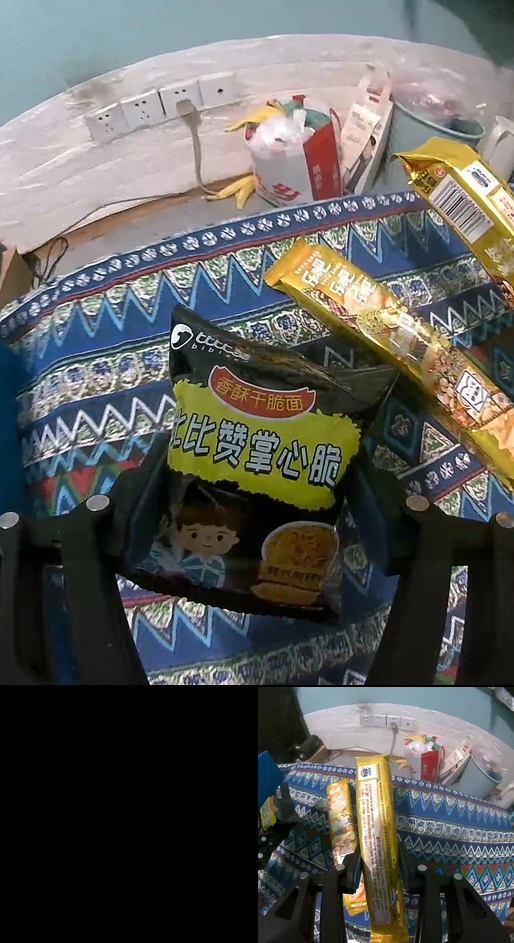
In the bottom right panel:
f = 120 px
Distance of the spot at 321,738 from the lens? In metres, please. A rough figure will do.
I'd estimate 0.74 m.
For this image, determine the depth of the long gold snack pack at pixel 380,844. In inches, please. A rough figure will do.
The depth is 4 in.
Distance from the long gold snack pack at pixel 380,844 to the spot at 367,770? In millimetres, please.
About 71 mm, straight-line.
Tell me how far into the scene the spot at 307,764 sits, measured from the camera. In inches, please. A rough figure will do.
The camera is 10 in from the spot at 307,764.
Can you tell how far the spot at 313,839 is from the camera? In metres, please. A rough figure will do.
The spot at 313,839 sits about 0.19 m away.
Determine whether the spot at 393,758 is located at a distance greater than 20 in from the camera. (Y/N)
Y
